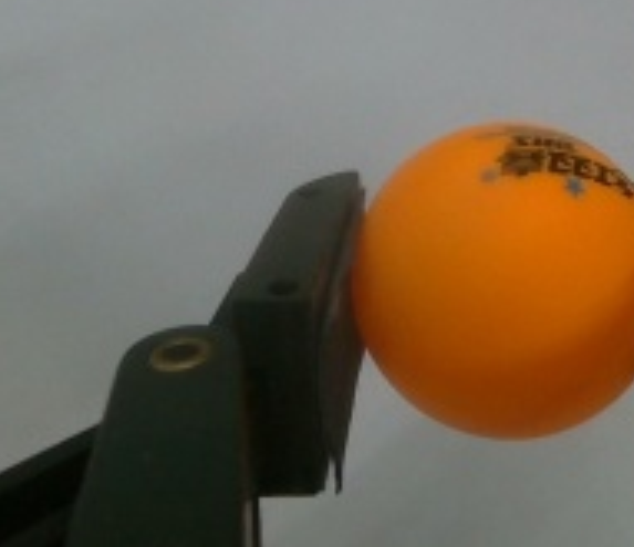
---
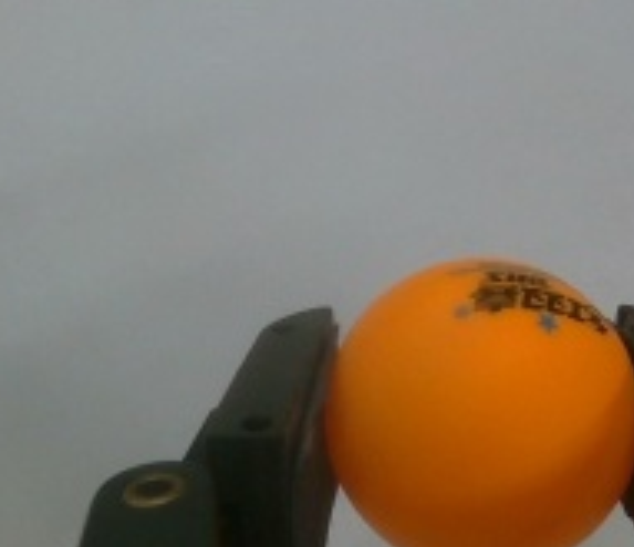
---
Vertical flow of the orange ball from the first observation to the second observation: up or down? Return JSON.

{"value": "down"}

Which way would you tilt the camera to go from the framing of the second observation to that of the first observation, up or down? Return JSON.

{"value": "down"}

